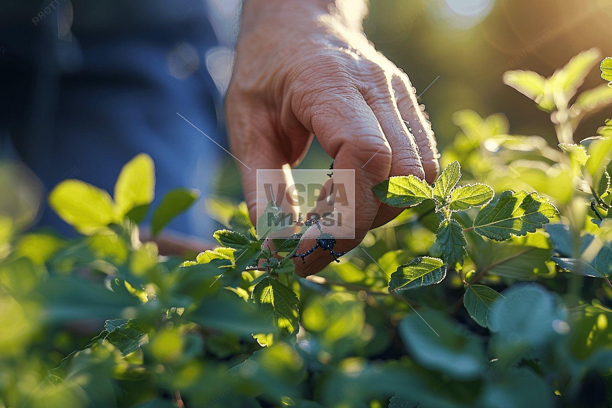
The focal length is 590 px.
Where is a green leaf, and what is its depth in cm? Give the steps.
Location: (442, 345)
Endpoints: (401, 320), (482, 369)
Apparent size = sqrt((482 - 401)^2 + (369 - 320)^2) = 95 px
Actual size ≈ 4.1 cm
Distance = focal length * actual size / apparent size = 590 * 4.1 / 95 = 25.5 cm
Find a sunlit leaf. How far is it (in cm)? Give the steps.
Location: (513, 215)
Endpoints: (473, 226), (553, 205)
Apparent size = sqrt((553 - 473)^2 + (226 - 205)^2) = 83 px
Actual size ≈ 5.2 cm
Distance = focal length * actual size / apparent size = 590 * 5.2 / 83 = 37.0 cm
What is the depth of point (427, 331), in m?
0.257
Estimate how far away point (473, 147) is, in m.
0.547
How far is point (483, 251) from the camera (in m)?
0.419
